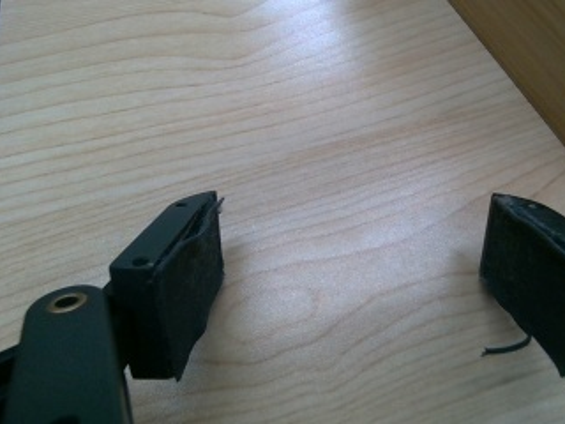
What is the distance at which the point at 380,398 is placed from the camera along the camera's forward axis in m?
0.087

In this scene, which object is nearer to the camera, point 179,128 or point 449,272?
point 449,272

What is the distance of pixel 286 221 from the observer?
11.0cm

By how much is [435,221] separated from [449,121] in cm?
3.9

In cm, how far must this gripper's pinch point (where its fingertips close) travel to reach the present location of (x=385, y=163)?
2.2

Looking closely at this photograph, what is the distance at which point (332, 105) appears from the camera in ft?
0.424

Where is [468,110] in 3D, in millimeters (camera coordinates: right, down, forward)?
(63, -34, 124)

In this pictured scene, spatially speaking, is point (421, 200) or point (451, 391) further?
point (421, 200)

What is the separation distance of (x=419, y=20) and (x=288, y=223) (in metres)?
0.101

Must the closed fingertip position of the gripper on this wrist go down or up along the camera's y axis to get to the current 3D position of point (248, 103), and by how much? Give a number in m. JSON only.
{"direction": "up", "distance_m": 0.039}

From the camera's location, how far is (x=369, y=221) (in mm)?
108

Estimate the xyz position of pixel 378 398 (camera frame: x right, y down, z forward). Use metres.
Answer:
(0.022, 0.043, 0.087)

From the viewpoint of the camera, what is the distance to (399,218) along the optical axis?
0.108m

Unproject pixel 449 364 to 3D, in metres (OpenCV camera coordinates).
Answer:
(0.040, 0.037, 0.089)

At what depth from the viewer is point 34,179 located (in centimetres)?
12.4

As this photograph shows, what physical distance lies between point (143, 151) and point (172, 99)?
22mm

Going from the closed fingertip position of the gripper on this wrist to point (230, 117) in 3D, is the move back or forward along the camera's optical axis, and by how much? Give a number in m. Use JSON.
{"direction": "forward", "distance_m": 0.019}

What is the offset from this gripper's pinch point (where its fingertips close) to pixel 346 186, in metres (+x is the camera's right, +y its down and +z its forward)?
(0.000, -0.010, 0.004)

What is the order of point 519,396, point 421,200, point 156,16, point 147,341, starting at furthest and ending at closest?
point 156,16 > point 421,200 > point 519,396 > point 147,341

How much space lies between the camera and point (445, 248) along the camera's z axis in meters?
0.102

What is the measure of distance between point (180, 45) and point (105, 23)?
0.114 feet

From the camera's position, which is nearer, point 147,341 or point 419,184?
point 147,341

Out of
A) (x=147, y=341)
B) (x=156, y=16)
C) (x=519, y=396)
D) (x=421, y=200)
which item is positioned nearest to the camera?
(x=147, y=341)

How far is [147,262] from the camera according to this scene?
0.063 metres

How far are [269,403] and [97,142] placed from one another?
9.6 cm

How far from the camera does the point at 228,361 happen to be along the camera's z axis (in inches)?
3.71

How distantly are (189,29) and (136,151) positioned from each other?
0.194 ft
